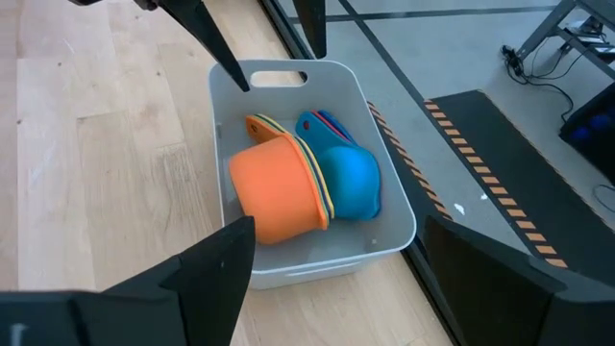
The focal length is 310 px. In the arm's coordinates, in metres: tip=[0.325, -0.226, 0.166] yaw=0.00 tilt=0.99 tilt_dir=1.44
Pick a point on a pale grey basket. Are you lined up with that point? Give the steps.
Pale grey basket: at (330, 87)
Spot straight below the gripper: (279, 321)
Gap right in the image: about 0.034 m
Gap up in the image: about 0.219 m
Image right, in the arm's axes = (cos(yaw), sin(yaw)) = (cos(0.00), sin(0.00)) = (1.000, 0.000)
Image up, in the arm's axes = (-sin(yaw), cos(yaw)) = (0.000, 1.000)
Move = gap right * image right + gap up * image up = 0.034 * (1.000, 0.000) + 0.219 * (0.000, 1.000) = (0.034, 0.219) m
Goal = tip + move = (0.325, -0.226) + (0.034, 0.219) = (0.359, -0.007) m
Length of the move = sqrt(0.034^2 + 0.219^2) = 0.222 m
Lined up (within 0.02 m)? 0.222 >= 0.02, so no
